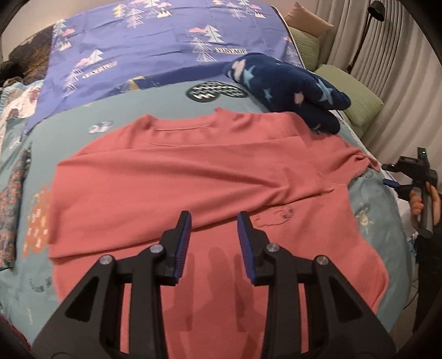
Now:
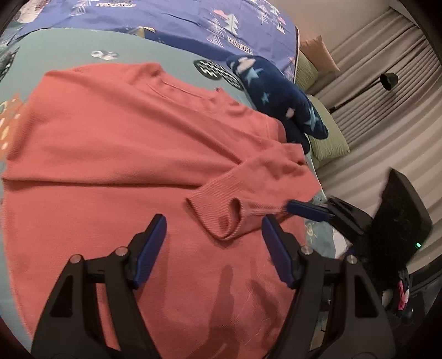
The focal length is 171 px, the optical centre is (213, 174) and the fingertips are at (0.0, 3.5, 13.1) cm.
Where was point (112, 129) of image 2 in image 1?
[122, 197]
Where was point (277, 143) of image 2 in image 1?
[297, 138]
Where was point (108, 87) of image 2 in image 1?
[108, 159]
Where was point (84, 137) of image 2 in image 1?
[102, 211]
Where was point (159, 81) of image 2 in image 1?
[154, 131]
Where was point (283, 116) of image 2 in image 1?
[293, 104]
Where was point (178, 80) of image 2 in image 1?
[172, 121]
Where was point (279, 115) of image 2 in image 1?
[289, 106]
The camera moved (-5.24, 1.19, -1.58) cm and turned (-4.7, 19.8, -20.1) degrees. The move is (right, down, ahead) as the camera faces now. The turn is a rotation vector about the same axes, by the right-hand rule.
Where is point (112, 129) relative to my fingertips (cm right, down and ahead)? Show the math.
Match in image 1: (122, 197)
Lens distortion: significant, but it mostly cancels in the depth
Corrected for the turn = (122, 197) rotated by (4.7, -19.8, 20.1) degrees = (25, 132)
Parallax in x = 25 - 112 = -87 px
Pixels from centre = 25 - 213 = -188 px
Depth = (focal length · move right - pixels from centre · move ahead) / parallax = (171 · (-5.24) - (-188) · (-1.58)) / (-87) = (-896.04 - 297.04) / (-87) = -1193.08 / (-87) = 13.7 cm
Right of the camera ≈ -9.5 cm
Down from the camera ≈ -4.2 cm
Offset = (right, down, depth) - fingertips = (-9.5, -4.2, 13.7) - (0.0, 3.5, 13.1) = (-9.5, -7.7, 0.6) cm
Is that point where the fingertips would close? no
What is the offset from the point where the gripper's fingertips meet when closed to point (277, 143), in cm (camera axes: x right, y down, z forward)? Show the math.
Match in image 1: (297, 138)
Lens distortion: too large to triangulate
Depth by eye ≈ 27.1 cm
Right of the camera ≈ 10.8 cm
Down from the camera ≈ -5.3 cm
Offset = (right, down, depth) - fingertips = (10.8, -5.3, 27.1) - (0.0, 3.5, 13.1) = (10.8, -8.8, 14.0) cm
Is that point where the fingertips would close? no
